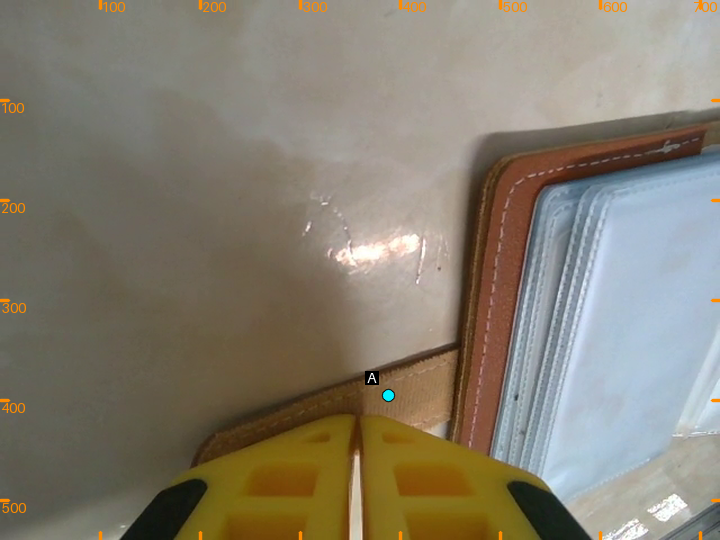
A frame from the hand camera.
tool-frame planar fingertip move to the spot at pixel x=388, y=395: 0.007 metres right, 0.008 metres up.
